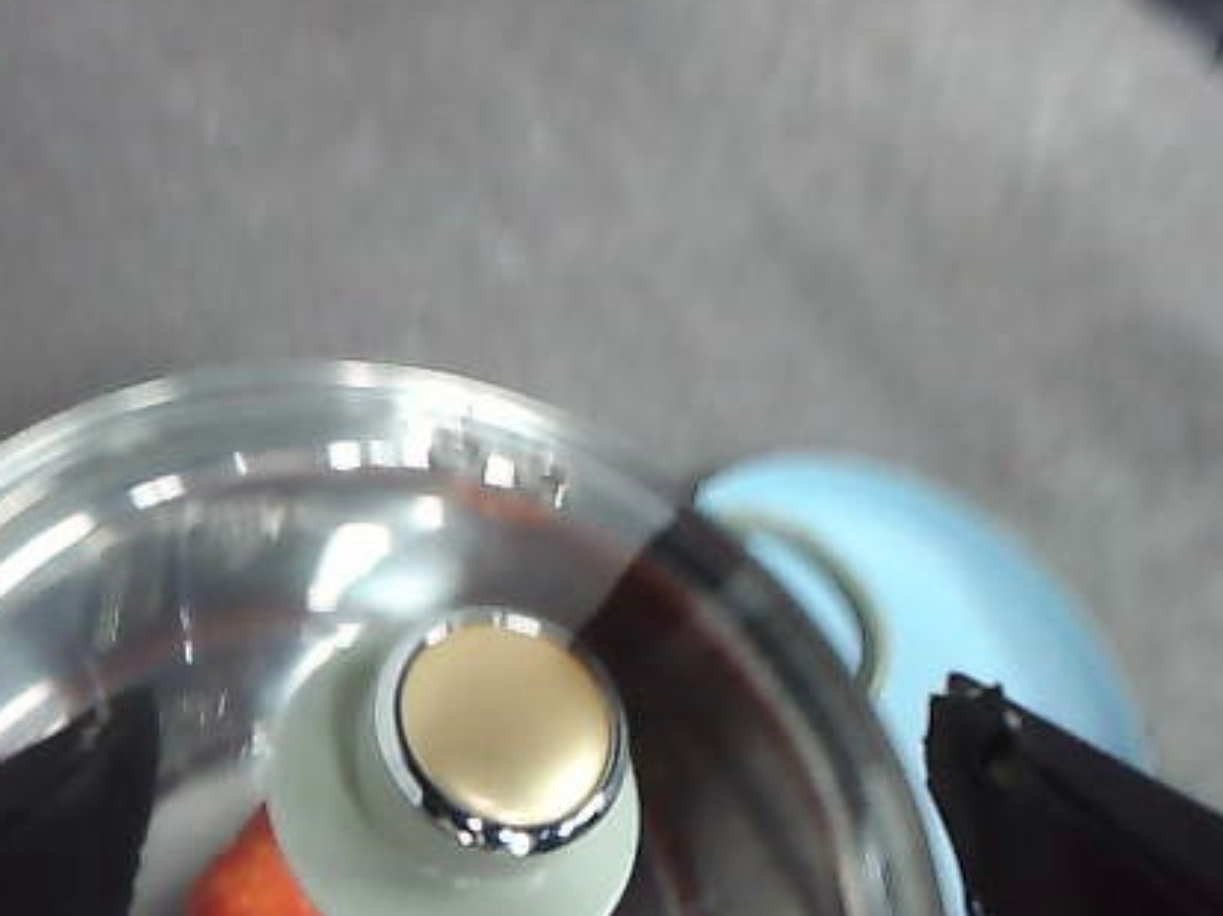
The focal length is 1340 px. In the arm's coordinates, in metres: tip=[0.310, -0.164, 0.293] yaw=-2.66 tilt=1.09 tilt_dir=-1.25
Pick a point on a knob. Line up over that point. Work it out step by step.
Knob: at (503, 784)
Spot straight below the gripper: below the image
Error right in the image ≈ 0.017 m
Error up in the image ≈ 0.036 m
Image right, in the arm's axes = (cos(yaw), sin(yaw)) = (cos(-2.66), sin(-2.66)) = (-0.886, -0.463)
Image up, in the arm's axes = (-sin(yaw), cos(yaw)) = (0.463, -0.886)
Move = error right × image right + error up × image up = 0.017 × (-0.886, -0.463) + 0.036 × (0.463, -0.886) = (0.002, -0.040) m
Target = tip + move = (0.310, -0.164) + (0.002, -0.040) = (0.312, -0.204) m
Length of the move = √(0.002² + (-0.040)²) = 0.040 m
Already lined up (within 0.02 m)? 0.040 ≥ 0.02, so no
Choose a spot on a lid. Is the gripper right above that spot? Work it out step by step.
Lid: at (353, 722)
Spot straight below the gripper: below the image
Error right in the image ≈ -0.008 m
Error up in the image ≈ 0.050 m
Image right, in the arm's axes = (cos(yaw), sin(yaw)) = (cos(-2.66), sin(-2.66)) = (-0.886, -0.463)
Image up, in the arm's axes = (-sin(yaw), cos(yaw)) = (0.463, -0.886)
Move = error right × image right + error up × image up = -0.008 × (-0.886, -0.463) + 0.050 × (0.463, -0.886) = (0.030, -0.041) m
Target = tip + move = (0.310, -0.164) + (0.030, -0.041) = (0.340, -0.205) m
Length of the move = √(0.030² + (-0.041)²) = 0.051 m
Lined up (within 0.02 m)? 0.051 ≥ 0.02, so no
